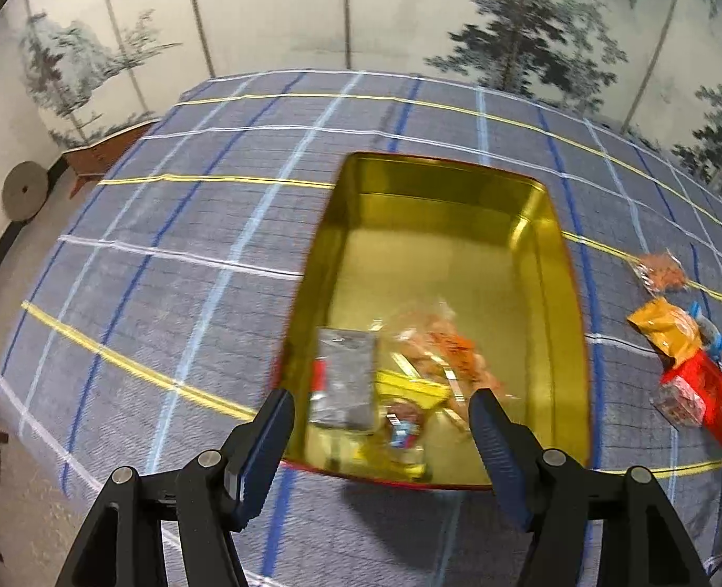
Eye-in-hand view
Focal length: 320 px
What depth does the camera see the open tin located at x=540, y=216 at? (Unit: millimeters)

241 millimeters

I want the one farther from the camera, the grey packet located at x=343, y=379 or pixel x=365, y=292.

pixel x=365, y=292

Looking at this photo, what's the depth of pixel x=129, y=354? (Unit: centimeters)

21.9 centimeters

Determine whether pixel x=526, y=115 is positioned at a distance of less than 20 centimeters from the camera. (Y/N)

N

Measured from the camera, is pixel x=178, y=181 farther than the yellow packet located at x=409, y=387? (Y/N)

Y

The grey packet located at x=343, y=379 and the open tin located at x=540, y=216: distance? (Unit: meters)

0.209 meters

